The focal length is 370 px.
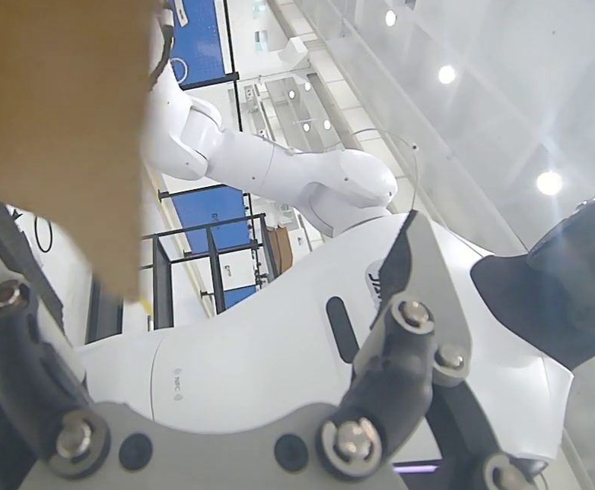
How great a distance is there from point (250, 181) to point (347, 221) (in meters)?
0.16

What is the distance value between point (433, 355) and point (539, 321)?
1.341ft

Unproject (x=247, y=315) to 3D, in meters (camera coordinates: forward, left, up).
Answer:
(0.473, 0.063, -0.089)

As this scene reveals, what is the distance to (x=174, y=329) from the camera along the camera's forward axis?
1.770ft

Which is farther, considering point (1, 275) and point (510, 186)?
point (510, 186)

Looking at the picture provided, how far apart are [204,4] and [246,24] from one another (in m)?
3.88

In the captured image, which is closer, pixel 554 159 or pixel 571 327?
pixel 571 327

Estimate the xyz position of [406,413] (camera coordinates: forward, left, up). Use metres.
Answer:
(0.073, -0.019, -0.030)

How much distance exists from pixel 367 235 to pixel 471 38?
444.1 cm

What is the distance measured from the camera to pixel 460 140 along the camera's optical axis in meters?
4.56

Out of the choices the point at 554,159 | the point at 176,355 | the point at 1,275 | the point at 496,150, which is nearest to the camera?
the point at 1,275

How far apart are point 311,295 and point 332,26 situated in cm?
641.4

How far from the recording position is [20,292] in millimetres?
67

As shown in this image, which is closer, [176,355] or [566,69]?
[176,355]

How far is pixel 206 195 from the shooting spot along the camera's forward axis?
3786 millimetres

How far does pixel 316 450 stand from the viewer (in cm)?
6.3

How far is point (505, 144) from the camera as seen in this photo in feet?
13.49

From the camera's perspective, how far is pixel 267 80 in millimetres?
6085

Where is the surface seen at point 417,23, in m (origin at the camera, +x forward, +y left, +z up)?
(4.362, -1.458, 2.646)

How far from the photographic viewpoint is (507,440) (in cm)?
37.1

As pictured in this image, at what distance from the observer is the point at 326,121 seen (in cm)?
606.2

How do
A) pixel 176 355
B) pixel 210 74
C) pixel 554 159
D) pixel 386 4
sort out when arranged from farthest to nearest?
pixel 386 4 > pixel 554 159 > pixel 210 74 > pixel 176 355

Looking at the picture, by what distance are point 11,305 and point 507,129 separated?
183.64 inches
